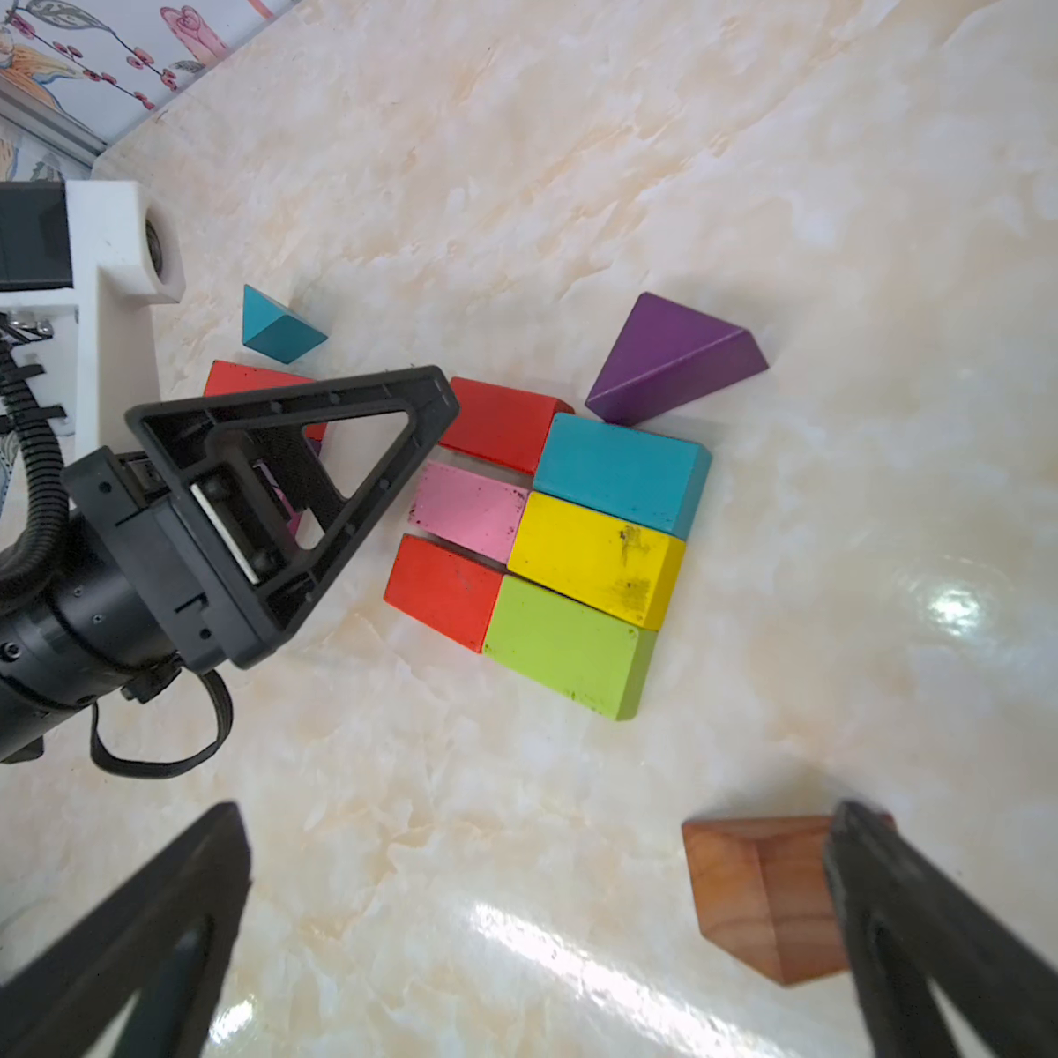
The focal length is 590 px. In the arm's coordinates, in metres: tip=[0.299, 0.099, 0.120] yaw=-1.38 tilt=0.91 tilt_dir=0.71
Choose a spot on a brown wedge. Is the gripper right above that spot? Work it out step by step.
Brown wedge: pixel (762, 897)
Where the gripper would land: (728, 774)
Gap right in the image ≈ 0.014 m
Gap up in the image ≈ -0.023 m
Image right, in the arm's axes = (cos(yaw), sin(yaw)) = (cos(-1.38), sin(-1.38)) = (0.190, -0.982)
Image up, in the arm's axes = (-sin(yaw), cos(yaw)) = (0.982, 0.190)
Move = gap right × image right + gap up × image up = 0.014 × (0.190, -0.982) + (-0.023) × (0.982, 0.190) = (-0.020, -0.018) m
Target = tip + move = (0.299, 0.099) + (-0.020, -0.018) = (0.279, 0.081) m
Length of the move = √((-0.020)² + (-0.018)²) = 0.027 m
Lined up (within 0.02 m)? 0.027 ≥ 0.02, so no
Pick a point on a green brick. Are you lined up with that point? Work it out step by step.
Green brick: pixel (568, 646)
Where the gripper would land: (728, 774)
Gap right in the image ≈ -0.049 m
Gap up in the image ≈ 0.037 m
Image right, in the arm's axes = (cos(yaw), sin(yaw)) = (cos(-1.38), sin(-1.38)) = (0.190, -0.982)
Image up, in the arm's axes = (-sin(yaw), cos(yaw)) = (0.982, 0.190)
Move = gap right × image right + gap up × image up = -0.049 × (0.190, -0.982) + 0.037 × (0.982, 0.190) = (0.027, 0.055) m
Target = tip + move = (0.299, 0.099) + (0.027, 0.055) = (0.326, 0.154) m
Length of the move = √(0.027² + 0.055²) = 0.061 m
Lined up (within 0.02 m)? 0.061 ≥ 0.02, so no
